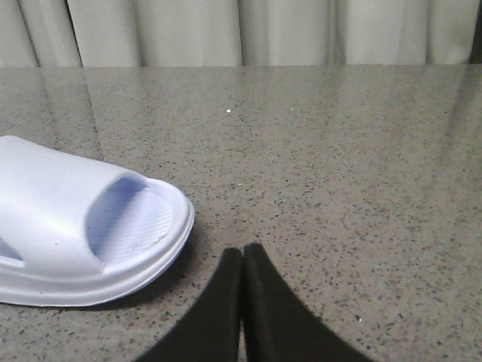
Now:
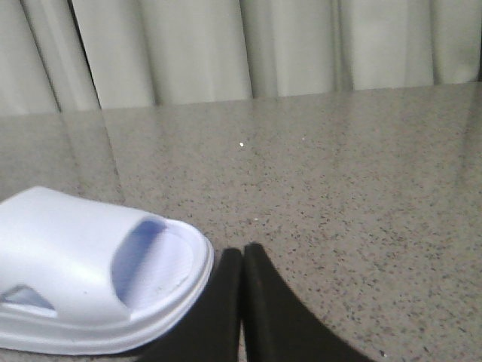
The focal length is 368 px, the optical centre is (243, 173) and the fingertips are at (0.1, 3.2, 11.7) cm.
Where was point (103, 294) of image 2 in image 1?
[75, 247]
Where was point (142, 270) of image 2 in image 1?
[119, 226]
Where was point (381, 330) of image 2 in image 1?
[358, 296]
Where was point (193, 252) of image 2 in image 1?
[174, 212]
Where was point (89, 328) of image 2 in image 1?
[60, 280]
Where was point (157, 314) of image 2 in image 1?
[133, 270]
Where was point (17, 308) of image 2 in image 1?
out of view
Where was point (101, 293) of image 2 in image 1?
[73, 246]
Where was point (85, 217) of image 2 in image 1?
[60, 169]
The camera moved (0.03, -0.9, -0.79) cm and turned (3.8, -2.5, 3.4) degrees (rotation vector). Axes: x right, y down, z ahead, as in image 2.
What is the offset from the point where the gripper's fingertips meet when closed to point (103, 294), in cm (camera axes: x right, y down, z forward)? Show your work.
In image 1: (75, 247)
Lens distortion: small
With the camera's turn undone = (75, 247) rotated by (-3.8, 2.5, -3.4) degrees = (97, 281)
Shift in y = 281 − 294 = -13 px
Pixels from centre = 281 − 173 = 108 px
Depth = (focal length × move down − pixels from centre × move ahead) / shift = (368 × (-0.9) − 108 × (-0.79)) / (-13) = (-331.2 − (-85.32)) / (-13) = -245.88 / (-13) = 18.9 cm
Right of the camera = (x − centre x) × depth / focal length = (103 − 243) × 18.9 / 368 = -7.2 cm
Down from the camera = (y − centre y) × depth / focal length = (294 − 173) × 18.9 / 368 = 6.2 cm
Offset = (right, down, depth) − fingertips = (-7.2, 6.2, 18.9) − (0.1, 3.2, 11.7) = (-7.3, 3.0, 7.2) cm
Between the fingers? no
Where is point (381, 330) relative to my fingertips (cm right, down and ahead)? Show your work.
In image 1: (358, 296)
Lens distortion: small
With the camera's turn undone = (358, 296) rotated by (-3.8, 2.5, -3.4) degrees = (387, 318)
Shift in y = 318 − 330 = -12 px
Pixels from centre = 318 − 173 = 145 px
Depth = (focal length × move down − pixels from centre × move ahead) / shift = (368 × (-0.9) − 145 × (-0.79)) / (-12) = (-331.2 − (-114.55)) / (-12) = -216.65 / (-12) = 18.1 cm
Right of the camera = (x − centre x) × depth / focal length = (381 − 243) × 18.1 / 368 = 6.8 cm
Down from the camera = (y − centre y) × depth / focal length = (330 − 173) × 18.1 / 368 = 7.7 cm
Offset = (right, down, depth) − fingertips = (6.8, 7.7, 18.1) − (0.1, 3.2, 11.7) = (6.7, 4.5, 6.4) cm
Between the fingers? no
